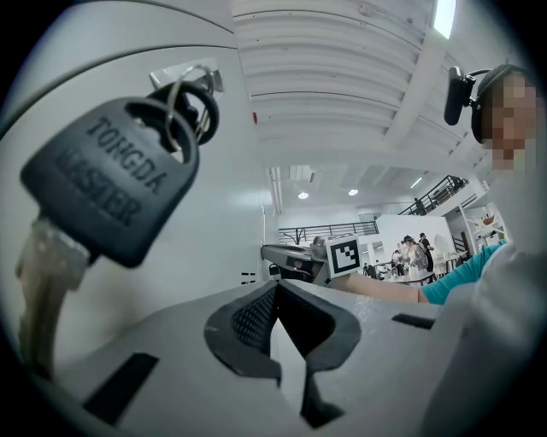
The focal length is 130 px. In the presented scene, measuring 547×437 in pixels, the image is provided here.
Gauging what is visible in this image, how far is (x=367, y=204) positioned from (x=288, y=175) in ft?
16.42

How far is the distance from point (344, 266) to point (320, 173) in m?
5.18

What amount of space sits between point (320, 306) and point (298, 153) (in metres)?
1.45

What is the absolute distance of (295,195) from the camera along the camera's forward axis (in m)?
6.03

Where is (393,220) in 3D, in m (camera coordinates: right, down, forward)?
(6.001, 0.136, 5.177)

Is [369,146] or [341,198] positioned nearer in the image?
[369,146]

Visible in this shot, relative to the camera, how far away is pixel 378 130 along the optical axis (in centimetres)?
115.6

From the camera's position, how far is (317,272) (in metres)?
0.22

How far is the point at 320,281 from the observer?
0.677 feet

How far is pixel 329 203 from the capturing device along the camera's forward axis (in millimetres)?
6505

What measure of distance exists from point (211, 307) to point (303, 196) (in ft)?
20.54

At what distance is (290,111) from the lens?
108.4 centimetres

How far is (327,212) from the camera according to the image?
6691 millimetres

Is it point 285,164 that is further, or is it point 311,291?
point 285,164

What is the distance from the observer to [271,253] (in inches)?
9.77

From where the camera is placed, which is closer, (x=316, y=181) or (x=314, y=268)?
(x=314, y=268)

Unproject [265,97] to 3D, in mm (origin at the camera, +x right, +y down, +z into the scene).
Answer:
(-87, -1122, 942)

